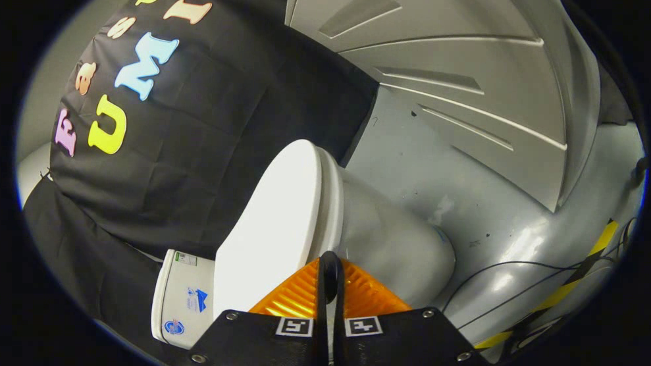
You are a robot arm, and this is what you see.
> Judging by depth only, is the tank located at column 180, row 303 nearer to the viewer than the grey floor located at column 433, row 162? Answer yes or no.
Yes
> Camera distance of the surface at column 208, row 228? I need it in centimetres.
107.1 centimetres
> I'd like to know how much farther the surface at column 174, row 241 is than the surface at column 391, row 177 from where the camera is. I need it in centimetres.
32.8 centimetres
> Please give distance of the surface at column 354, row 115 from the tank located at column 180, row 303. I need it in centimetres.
117.5 centimetres
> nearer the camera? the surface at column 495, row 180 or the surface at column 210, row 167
The surface at column 495, row 180
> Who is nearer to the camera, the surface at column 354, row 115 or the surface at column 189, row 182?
The surface at column 189, row 182
